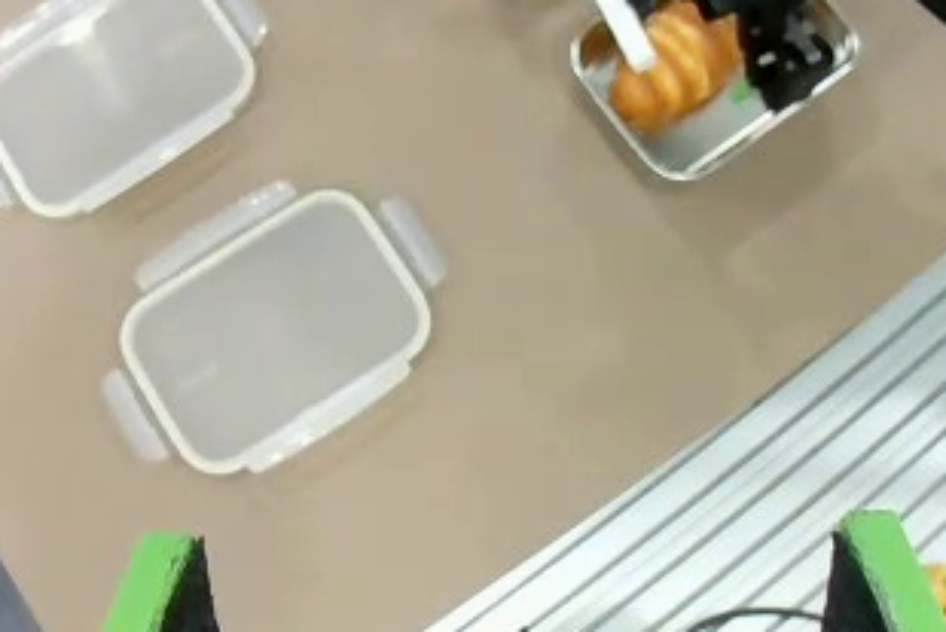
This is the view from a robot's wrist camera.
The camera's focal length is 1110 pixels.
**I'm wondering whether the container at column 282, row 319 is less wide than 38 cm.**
Yes

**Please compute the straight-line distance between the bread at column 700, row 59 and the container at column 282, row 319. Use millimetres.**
315

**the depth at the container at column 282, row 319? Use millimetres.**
713

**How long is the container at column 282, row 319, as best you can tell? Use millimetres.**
240

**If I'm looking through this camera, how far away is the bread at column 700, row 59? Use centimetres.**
66.1

